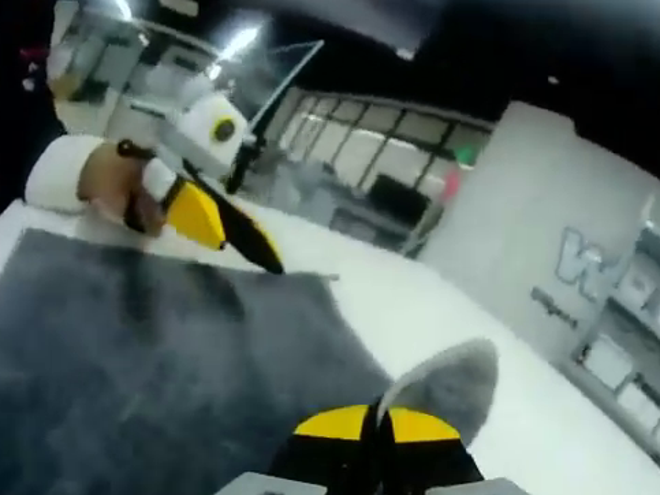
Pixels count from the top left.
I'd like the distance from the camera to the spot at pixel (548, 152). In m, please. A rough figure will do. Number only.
2.1
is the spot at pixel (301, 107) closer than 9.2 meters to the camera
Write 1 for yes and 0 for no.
1
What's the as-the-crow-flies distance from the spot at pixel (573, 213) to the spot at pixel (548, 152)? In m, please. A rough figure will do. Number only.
0.7
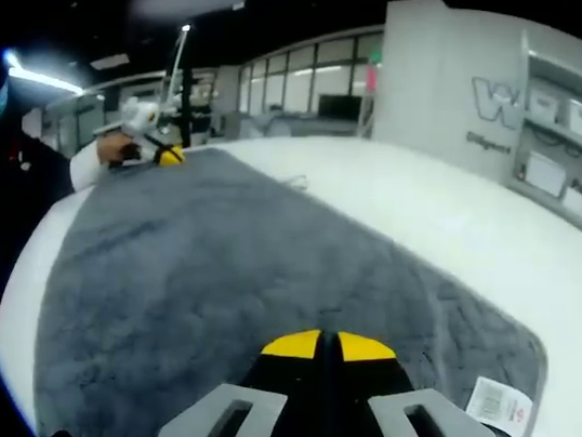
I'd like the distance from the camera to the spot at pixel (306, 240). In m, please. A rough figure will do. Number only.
0.2
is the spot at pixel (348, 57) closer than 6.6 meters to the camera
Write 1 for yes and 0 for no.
1
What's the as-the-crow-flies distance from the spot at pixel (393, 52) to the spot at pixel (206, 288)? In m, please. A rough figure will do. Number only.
3.0
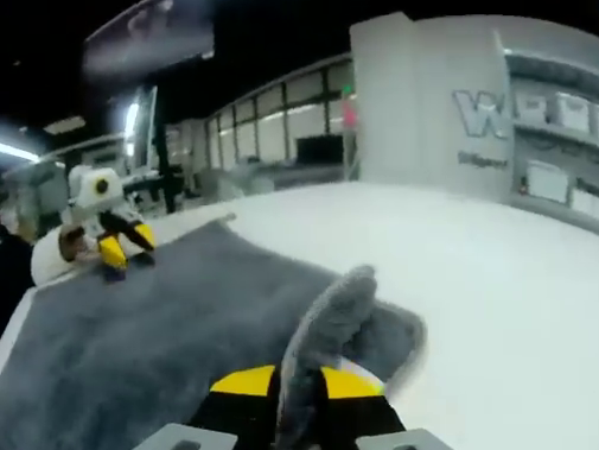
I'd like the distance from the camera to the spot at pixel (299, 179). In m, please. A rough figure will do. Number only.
2.5
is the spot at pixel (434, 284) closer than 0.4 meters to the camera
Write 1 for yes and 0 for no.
1
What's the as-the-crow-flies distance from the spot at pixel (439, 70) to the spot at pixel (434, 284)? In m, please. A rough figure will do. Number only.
2.7
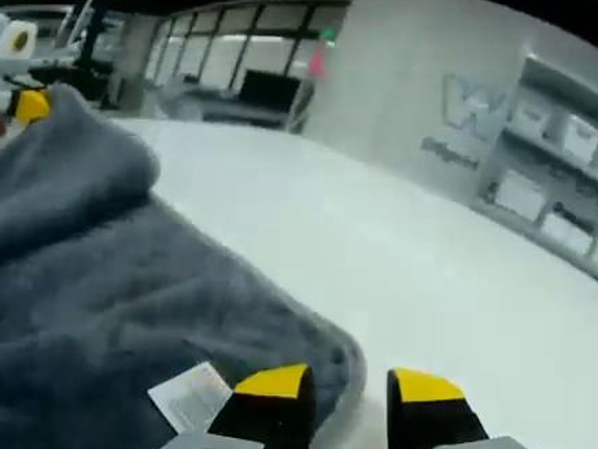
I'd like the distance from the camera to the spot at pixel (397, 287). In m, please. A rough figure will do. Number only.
0.2
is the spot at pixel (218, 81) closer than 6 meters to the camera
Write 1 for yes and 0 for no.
1
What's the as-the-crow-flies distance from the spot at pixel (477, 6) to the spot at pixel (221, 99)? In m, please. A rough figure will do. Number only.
2.5
